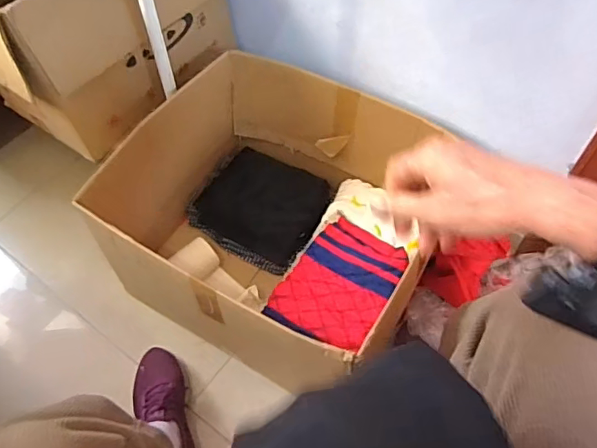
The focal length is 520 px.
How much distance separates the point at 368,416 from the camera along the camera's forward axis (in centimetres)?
24.0

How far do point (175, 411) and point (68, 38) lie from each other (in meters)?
0.576

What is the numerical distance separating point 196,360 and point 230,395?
3.40 inches

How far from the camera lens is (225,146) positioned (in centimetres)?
106.3

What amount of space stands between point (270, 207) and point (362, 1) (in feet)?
1.376

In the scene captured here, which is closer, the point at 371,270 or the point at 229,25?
the point at 371,270

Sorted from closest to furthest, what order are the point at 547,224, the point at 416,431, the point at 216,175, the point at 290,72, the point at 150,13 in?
the point at 416,431 → the point at 547,224 → the point at 150,13 → the point at 290,72 → the point at 216,175

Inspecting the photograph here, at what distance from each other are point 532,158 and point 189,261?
597 mm

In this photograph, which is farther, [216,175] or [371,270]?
[216,175]

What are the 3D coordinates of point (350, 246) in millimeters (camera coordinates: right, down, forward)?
(91, 39, 920)

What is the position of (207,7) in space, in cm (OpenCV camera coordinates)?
(-16.2, -38.7, 93.6)

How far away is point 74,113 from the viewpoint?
0.823m

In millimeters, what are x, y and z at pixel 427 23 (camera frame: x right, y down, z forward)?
(186, -289, 755)

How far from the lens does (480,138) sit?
81.8 cm

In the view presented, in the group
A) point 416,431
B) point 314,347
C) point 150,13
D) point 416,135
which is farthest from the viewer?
point 416,135

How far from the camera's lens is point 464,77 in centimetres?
77.4

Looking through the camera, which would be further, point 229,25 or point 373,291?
point 229,25

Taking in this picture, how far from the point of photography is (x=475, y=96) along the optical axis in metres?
0.782

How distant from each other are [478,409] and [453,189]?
0.143 m

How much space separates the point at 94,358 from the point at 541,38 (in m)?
1.159

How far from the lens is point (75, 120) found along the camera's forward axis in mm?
833

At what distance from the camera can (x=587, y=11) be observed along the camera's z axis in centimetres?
63.4

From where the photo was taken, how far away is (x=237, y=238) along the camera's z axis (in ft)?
3.345
